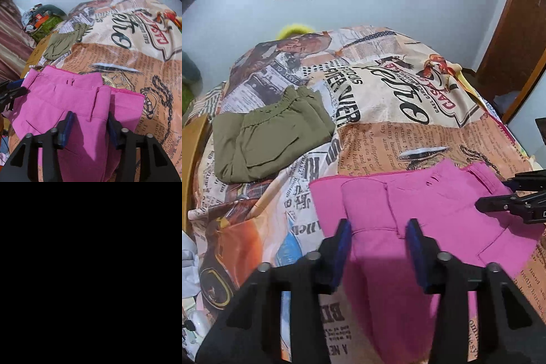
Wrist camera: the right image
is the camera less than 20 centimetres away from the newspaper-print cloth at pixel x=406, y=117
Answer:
no
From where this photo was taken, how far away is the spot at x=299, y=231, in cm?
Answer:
Approximately 18.1 centimetres.
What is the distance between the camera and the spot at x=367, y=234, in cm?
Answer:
Roughly 11.8 centimetres.
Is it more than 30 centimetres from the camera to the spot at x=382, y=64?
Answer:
yes
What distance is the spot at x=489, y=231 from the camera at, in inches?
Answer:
Roughly 5.1 inches.
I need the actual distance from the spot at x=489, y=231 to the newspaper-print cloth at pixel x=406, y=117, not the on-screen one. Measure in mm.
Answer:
Approximately 238 millimetres.
